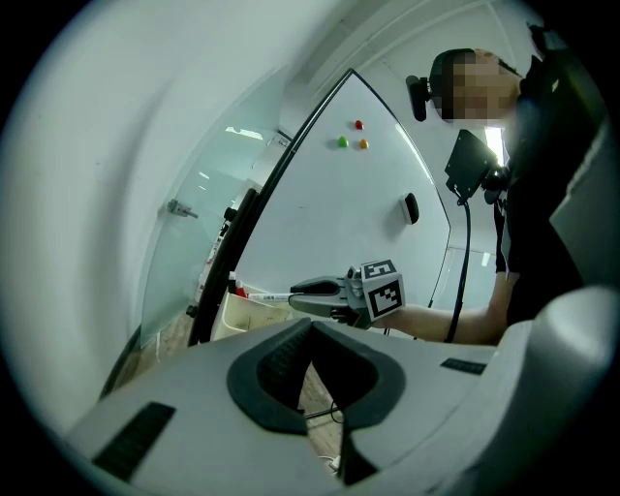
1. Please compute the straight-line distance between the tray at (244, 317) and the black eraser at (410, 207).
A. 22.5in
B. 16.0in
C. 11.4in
A.
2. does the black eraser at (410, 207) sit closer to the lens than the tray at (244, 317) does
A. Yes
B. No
B.
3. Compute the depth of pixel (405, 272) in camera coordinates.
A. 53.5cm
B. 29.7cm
A.
